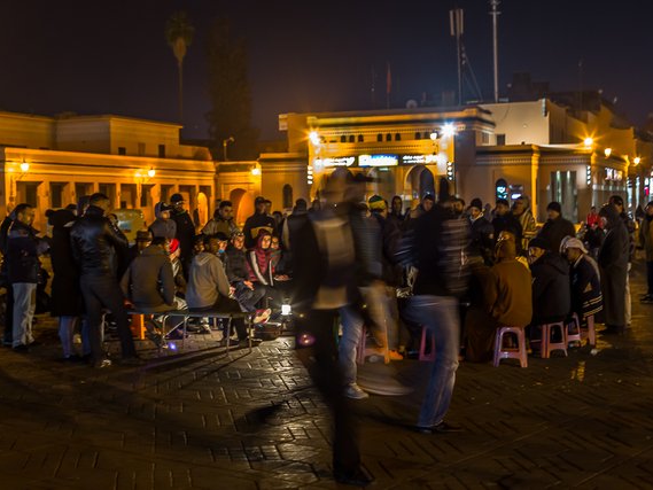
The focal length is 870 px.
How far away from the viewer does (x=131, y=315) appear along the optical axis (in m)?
11.0

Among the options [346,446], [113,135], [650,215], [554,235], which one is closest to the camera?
[346,446]

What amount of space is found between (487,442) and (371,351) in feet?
10.8

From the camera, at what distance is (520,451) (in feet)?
20.5

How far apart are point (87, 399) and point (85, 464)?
6.73 ft

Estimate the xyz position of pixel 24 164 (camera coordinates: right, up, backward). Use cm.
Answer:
(-1479, 394, -4234)

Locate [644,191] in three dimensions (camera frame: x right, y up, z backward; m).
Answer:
(21.68, 3.68, -59.68)

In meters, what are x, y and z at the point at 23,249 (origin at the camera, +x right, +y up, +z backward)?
(-3.73, -0.06, -10.65)

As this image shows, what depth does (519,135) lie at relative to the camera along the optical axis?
5532 cm

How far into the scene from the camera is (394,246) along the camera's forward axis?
429 inches

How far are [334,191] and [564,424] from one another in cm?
284

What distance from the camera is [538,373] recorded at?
29.4 ft

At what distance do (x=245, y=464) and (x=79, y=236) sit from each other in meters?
4.17

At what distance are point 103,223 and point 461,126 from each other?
1679 inches

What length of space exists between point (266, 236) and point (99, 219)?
2.91 meters

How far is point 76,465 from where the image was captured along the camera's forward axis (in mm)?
6021

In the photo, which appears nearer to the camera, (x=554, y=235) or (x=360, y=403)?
(x=360, y=403)

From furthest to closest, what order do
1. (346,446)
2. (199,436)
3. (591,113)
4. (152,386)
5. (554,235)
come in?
(591,113) > (554,235) > (152,386) > (199,436) > (346,446)

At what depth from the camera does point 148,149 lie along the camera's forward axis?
58327 mm

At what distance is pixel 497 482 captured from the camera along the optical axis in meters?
5.58

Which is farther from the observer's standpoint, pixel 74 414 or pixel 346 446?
pixel 74 414

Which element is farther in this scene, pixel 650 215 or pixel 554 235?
pixel 650 215

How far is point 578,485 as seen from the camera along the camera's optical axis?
5.50 m
